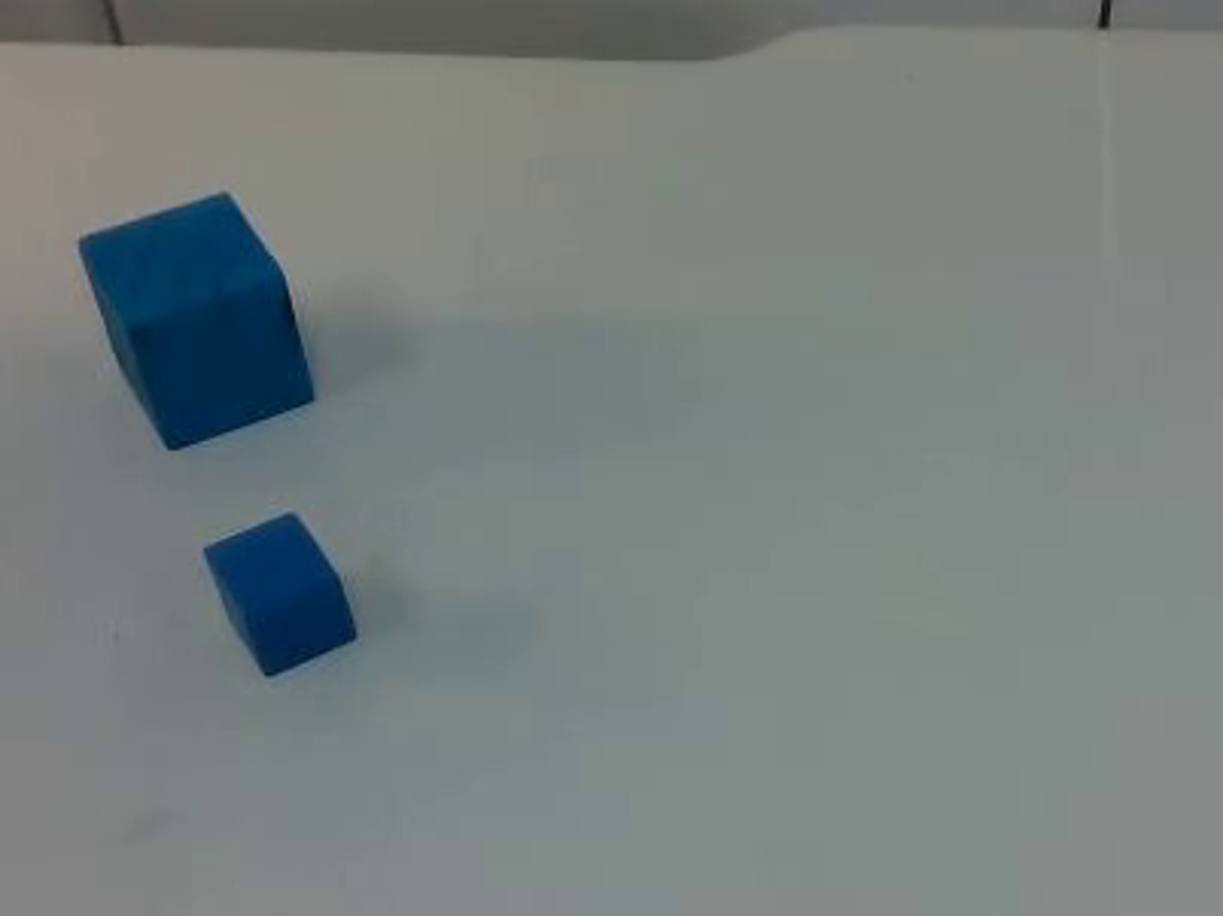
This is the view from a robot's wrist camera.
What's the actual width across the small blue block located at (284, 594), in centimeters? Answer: It measures about 3.2 centimeters.
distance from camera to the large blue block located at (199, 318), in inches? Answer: Maybe 21.6 inches.
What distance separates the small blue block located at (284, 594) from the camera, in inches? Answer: 20.0 inches.
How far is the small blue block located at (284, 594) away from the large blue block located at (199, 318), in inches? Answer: Straight line: 3.9 inches.
